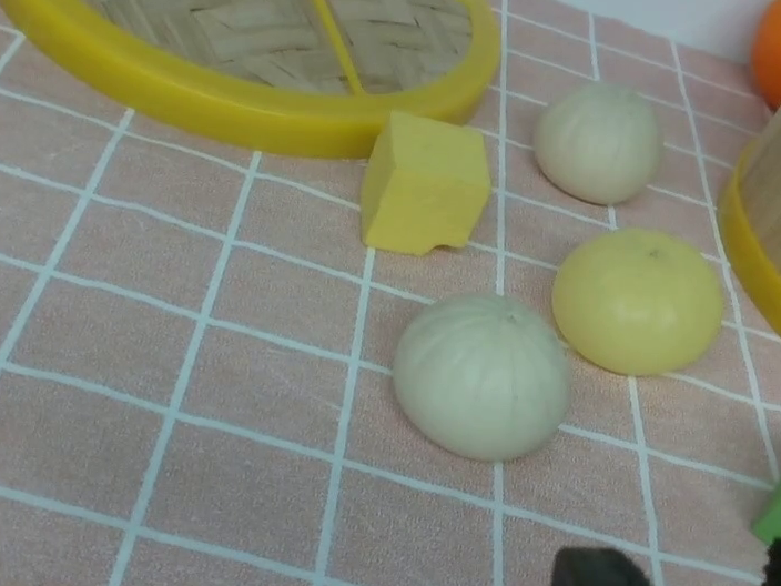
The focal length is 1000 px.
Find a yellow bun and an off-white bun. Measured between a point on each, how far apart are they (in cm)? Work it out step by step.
Yellow bun: at (638, 302), depth ≈ 32.1 cm
Off-white bun: at (483, 376), depth ≈ 27.7 cm
Gap across the image ≈ 6.2 cm
Depth gap = 32.1 − 27.7 = 4.4 cm
Straight-line distance = √(gap across the image² + depth gap²) = √(6.2² + 4.4²) = 7.6 cm
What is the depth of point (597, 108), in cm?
39.3
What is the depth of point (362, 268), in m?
0.343
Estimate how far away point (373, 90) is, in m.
0.388
